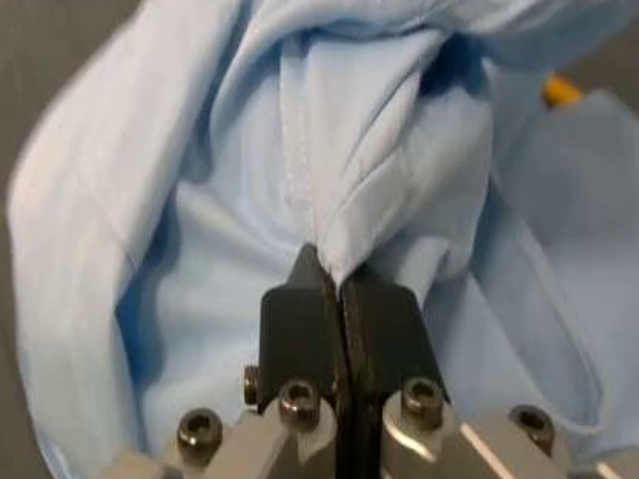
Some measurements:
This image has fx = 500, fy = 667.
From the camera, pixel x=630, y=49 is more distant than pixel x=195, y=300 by 225 mm.
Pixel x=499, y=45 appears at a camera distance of 157 mm.
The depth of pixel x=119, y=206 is 150 mm.
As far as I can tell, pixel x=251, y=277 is 152 mm from the camera.
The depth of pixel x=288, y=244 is 147 mm.
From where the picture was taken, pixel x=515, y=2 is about 149 mm away.
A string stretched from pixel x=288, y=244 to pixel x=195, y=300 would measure 32 mm.
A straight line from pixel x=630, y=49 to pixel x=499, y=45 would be 280 mm long.
